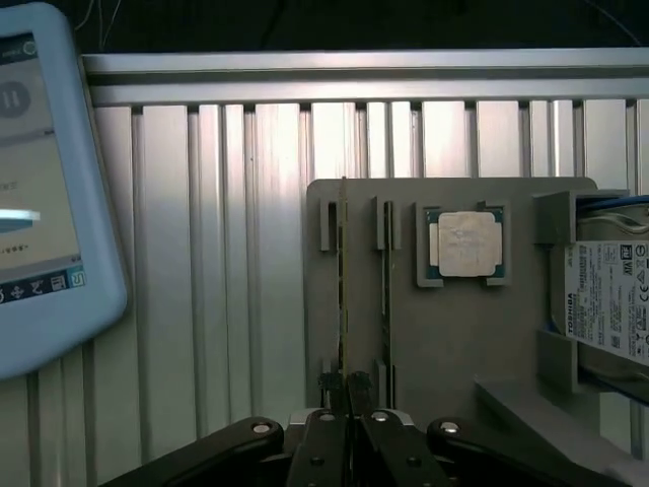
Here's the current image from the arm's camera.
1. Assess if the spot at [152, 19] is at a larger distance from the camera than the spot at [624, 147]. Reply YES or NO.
YES
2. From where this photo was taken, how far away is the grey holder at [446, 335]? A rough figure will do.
about 278 mm
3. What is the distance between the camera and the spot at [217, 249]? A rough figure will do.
about 282 mm
